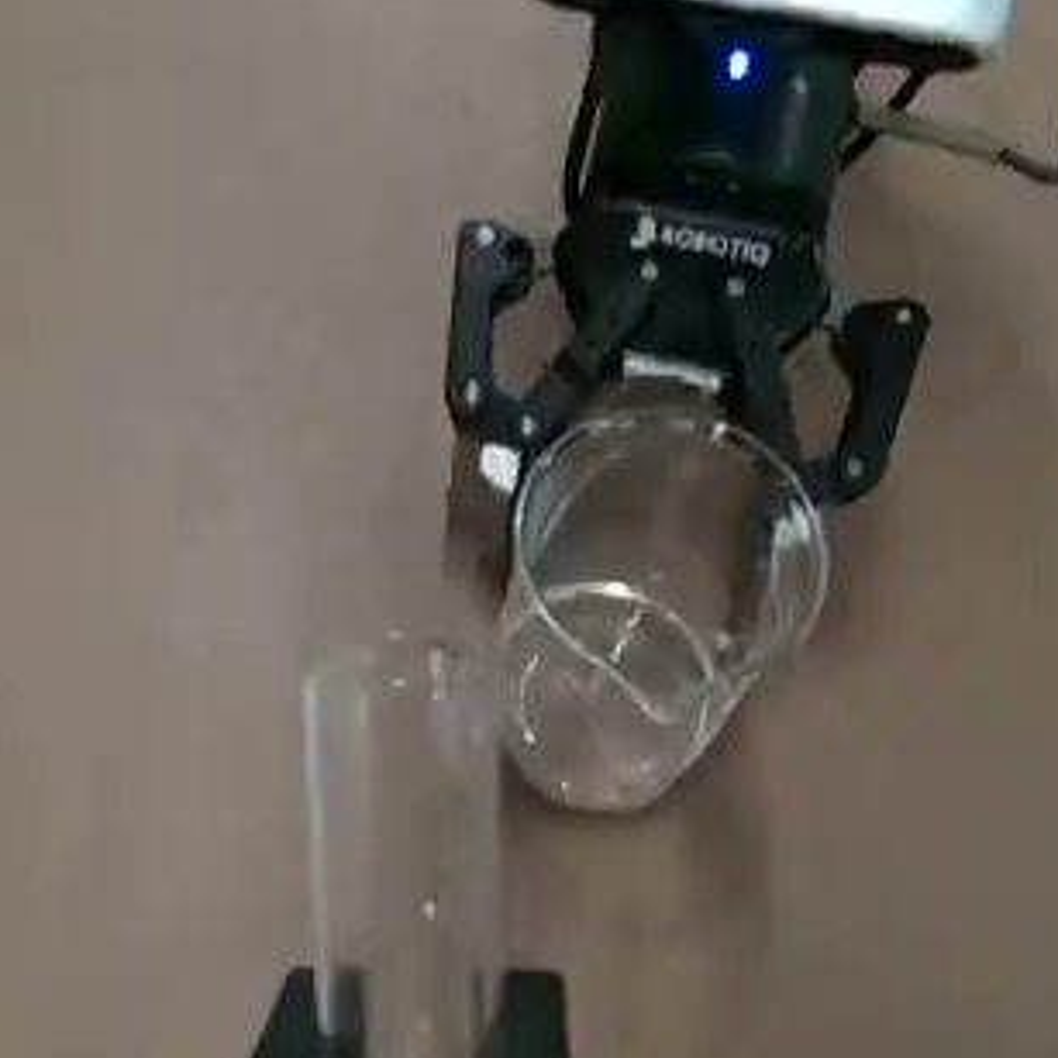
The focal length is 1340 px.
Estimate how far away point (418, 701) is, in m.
0.14
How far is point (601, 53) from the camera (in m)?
0.39
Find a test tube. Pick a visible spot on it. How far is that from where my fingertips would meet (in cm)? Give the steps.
Where the fingertips would meet: at (428, 1042), depth: about 15.6 cm
Test tube: at (398, 711), depth: about 14.0 cm
Forward = object depth - fingertip depth = 14.0 - 15.6 = -1.6 cm
Right of the fingertips: about -0.2 cm
Down from the fingertips: about -4.0 cm
Distance = sqrt(forward^2 + right^2 + down^2) = sqrt((-1.6)^2 + (-0.2)^2 + (-4.0)^2) = 4.3 cm
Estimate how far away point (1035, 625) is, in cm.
44.2
